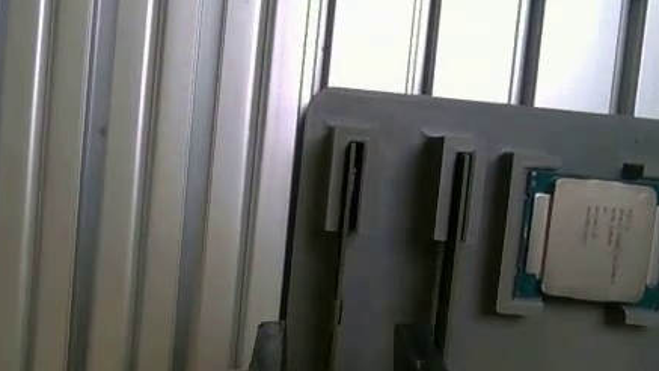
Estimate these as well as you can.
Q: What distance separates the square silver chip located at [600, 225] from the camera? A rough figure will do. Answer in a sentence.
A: The distance between the lens and the square silver chip located at [600, 225] is 21 centimetres.
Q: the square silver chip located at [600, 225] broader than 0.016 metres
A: yes
